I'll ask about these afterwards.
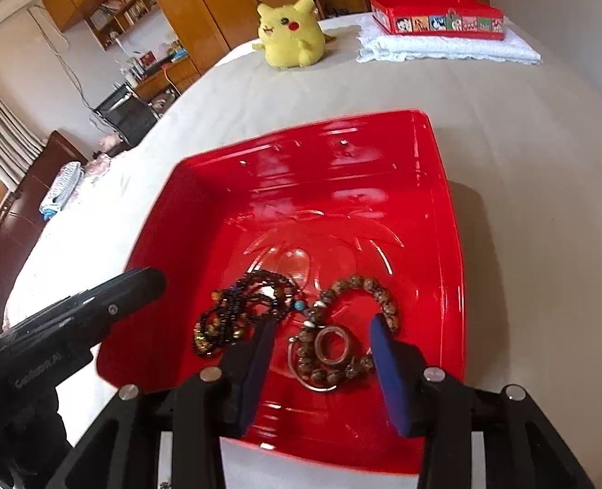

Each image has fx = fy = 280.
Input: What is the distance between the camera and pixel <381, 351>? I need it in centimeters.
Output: Roughly 9.5 cm
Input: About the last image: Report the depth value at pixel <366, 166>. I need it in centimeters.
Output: Roughly 24.2 cm
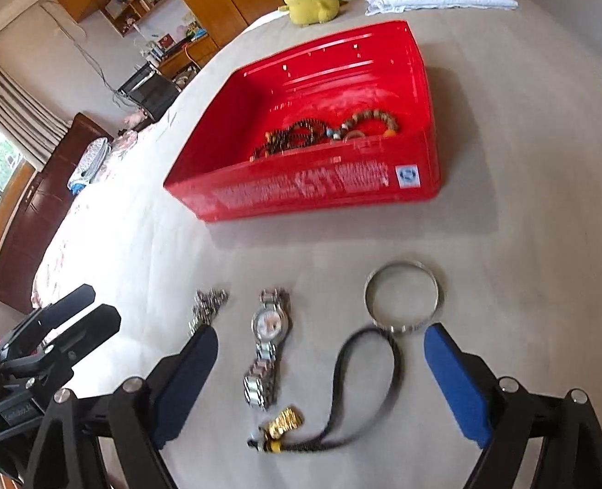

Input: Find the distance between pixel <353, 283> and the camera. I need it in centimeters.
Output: Roughly 19.2 cm
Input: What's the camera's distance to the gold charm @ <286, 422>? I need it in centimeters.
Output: Roughly 16.0 cm
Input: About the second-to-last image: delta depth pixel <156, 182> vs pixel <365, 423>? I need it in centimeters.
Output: Roughly 27.0 cm
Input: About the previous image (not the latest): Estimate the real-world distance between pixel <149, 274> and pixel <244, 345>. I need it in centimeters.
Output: Roughly 7.9 cm
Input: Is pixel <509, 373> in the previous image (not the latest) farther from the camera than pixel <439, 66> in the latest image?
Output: Nope
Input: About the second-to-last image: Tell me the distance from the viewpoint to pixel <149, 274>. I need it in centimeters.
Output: Roughly 14.0 cm
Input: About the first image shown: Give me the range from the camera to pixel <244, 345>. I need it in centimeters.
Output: Roughly 9.7 cm
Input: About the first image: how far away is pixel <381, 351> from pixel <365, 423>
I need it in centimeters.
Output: Roughly 9.0 cm
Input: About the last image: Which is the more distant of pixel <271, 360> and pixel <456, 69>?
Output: Pixel <456, 69>
